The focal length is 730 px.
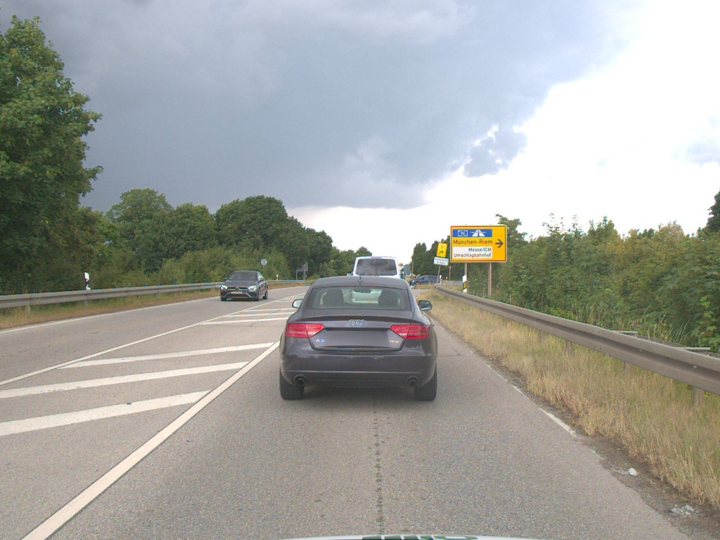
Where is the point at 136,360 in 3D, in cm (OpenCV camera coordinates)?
(-364, 141, 1196)

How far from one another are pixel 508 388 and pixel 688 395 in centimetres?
261

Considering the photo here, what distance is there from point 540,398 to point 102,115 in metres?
20.6

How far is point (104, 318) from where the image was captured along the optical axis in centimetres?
2155

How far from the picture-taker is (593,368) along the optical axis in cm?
910

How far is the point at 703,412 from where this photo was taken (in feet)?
21.2

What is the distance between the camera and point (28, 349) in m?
13.5

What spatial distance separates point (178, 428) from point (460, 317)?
1330 cm

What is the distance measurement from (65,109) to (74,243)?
1034cm

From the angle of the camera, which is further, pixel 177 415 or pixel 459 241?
pixel 459 241

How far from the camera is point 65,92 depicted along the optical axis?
23.4 metres

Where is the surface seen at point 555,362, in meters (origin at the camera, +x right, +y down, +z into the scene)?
(2.71, 1.23, 9.99)

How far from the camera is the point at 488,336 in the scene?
14476mm

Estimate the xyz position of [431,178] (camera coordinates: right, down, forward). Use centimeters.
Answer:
(305, -369, 3082)

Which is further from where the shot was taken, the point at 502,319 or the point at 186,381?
the point at 502,319

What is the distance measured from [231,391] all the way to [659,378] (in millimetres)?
5083

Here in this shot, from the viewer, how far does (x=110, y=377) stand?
32.9 ft

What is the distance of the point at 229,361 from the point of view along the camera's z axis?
12043mm

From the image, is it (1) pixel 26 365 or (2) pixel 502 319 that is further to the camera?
(2) pixel 502 319

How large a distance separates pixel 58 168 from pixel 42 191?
872mm

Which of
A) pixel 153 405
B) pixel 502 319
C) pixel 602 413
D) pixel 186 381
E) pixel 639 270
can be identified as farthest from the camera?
pixel 639 270

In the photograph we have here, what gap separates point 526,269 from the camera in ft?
73.0

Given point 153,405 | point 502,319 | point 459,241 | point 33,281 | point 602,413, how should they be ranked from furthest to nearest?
point 459,241 → point 33,281 → point 502,319 → point 153,405 → point 602,413
